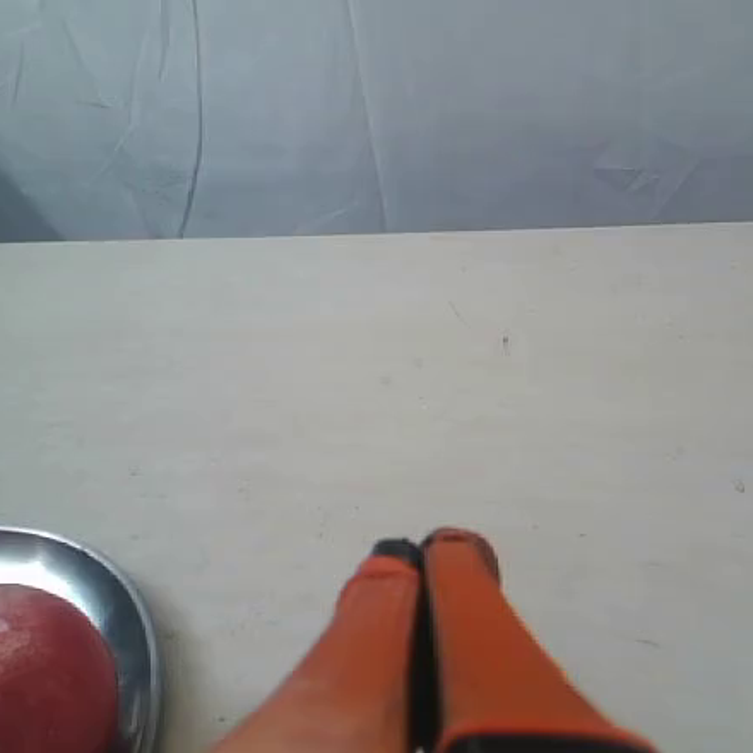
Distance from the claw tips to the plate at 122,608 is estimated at 29.4 centimetres.
